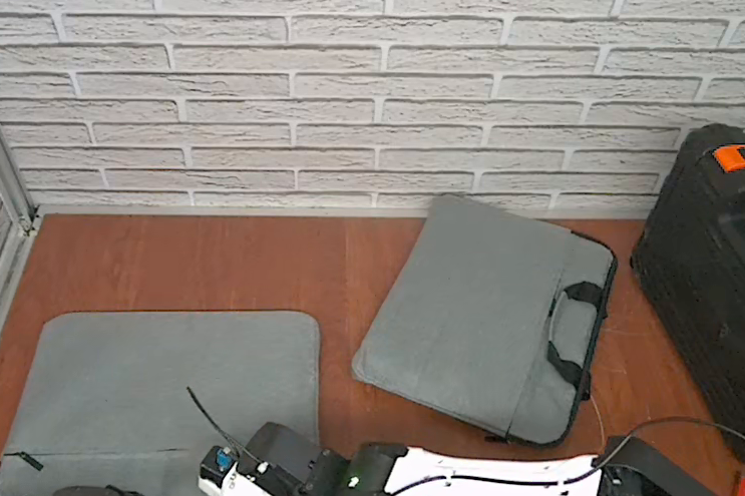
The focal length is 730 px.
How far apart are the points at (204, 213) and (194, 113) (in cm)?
18.7
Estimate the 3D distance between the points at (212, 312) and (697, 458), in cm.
70.8
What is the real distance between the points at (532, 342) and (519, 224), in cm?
25.6
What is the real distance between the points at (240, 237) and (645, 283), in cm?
64.2
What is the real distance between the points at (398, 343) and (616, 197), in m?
0.512
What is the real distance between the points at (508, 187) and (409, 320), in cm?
33.5
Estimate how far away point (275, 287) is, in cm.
112.8
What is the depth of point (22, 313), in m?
1.103
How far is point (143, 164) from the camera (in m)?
1.202
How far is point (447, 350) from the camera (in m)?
1.022
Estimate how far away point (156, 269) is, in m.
1.161
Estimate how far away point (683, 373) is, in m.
1.036
